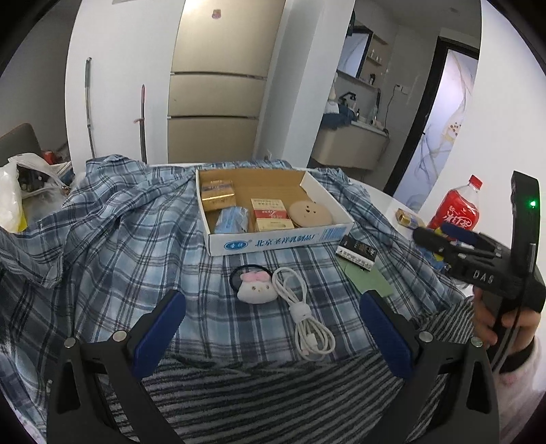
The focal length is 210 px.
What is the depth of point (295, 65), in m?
1.091
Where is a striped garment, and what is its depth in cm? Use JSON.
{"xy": [95, 265], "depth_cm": 19.6}
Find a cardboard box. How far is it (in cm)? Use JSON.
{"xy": [289, 185], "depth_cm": 46.2}
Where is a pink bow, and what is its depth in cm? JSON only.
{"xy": [253, 276], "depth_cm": 22.9}
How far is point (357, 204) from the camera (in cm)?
40.6
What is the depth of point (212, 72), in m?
0.811
